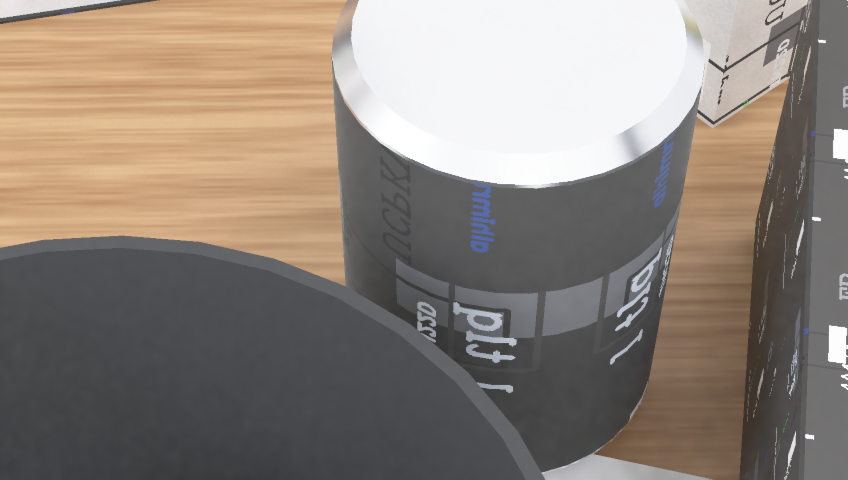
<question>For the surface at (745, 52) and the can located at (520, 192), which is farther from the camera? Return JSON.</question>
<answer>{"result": "surface at (745, 52)"}</answer>
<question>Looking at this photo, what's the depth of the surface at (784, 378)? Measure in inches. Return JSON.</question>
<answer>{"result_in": 12.6}</answer>
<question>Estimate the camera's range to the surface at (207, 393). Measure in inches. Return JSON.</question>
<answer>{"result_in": 13.3}</answer>
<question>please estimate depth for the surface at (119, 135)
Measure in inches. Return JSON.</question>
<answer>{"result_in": 18.0}</answer>
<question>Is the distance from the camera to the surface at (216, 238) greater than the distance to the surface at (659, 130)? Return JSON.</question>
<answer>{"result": true}</answer>
